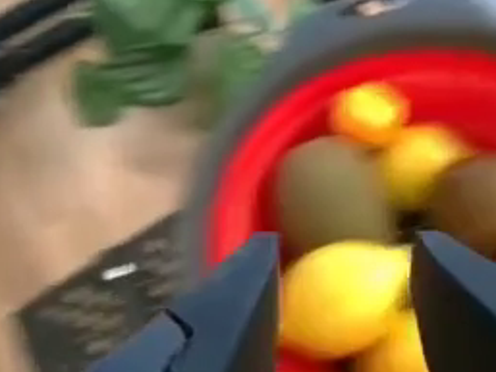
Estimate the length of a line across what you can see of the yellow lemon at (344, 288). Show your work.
Physical size ≈ 4.4 cm
Opposite edges: (344, 241), (344, 355)
Apparent size = 355 − 241 = 114 px
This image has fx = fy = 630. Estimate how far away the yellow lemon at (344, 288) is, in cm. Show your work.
Distance = focal length × physical size ÷ apparent size = 630 × 4.4 ÷ 114 = 24.3 cm
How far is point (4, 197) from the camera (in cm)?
54.2
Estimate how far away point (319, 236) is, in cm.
27.1
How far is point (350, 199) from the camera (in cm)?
27.1
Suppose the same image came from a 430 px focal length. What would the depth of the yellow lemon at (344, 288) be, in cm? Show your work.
Distance = focal length × physical size ÷ apparent size = 430 × 4.4 ÷ 114 = 16.6 cm
